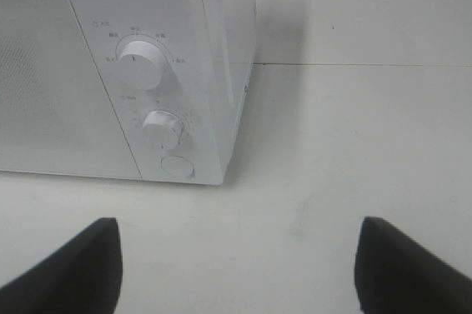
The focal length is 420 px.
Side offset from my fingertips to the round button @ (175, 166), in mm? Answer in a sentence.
The TCP must translate sideways to align with the round button @ (175, 166), by 58 mm to the left.
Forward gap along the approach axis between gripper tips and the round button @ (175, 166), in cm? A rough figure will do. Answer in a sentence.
The forward offset of the round button @ (175, 166) from the gripper's fingertips along the tool axis is 30 cm.
